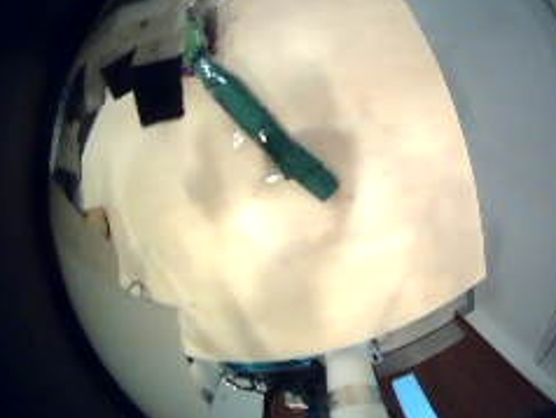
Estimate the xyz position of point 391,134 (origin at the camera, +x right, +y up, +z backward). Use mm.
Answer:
(149, 105, -193)

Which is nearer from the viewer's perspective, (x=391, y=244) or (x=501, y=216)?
(x=391, y=244)

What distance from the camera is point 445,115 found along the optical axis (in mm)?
157

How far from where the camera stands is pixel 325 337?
293mm

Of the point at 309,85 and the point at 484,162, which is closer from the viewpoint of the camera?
the point at 309,85

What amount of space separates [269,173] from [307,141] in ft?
0.226

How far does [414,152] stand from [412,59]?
16.5cm

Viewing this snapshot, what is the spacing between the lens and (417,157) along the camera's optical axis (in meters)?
0.187

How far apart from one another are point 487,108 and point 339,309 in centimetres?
80.0

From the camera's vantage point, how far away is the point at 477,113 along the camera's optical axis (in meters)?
0.290

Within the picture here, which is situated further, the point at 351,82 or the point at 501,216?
the point at 501,216

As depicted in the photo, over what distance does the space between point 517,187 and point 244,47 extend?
0.914m

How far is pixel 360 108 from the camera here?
200mm

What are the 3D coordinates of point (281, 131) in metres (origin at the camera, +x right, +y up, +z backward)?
(-0.001, 0.094, -0.215)

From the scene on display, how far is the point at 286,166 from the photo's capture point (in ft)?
0.696

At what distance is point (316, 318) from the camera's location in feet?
0.939

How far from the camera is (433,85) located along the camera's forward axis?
154 millimetres

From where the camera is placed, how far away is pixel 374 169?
0.210 meters

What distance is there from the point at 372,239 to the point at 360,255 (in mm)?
31

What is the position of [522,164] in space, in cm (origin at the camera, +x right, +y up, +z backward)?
(75.3, 11.9, -16.5)

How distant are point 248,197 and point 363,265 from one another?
197 mm
